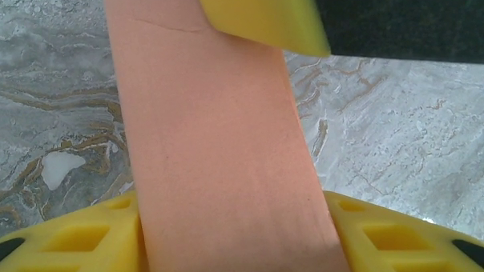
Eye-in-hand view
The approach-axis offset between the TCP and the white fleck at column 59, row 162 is six centimetres.
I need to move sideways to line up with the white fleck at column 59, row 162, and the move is nine centimetres left.
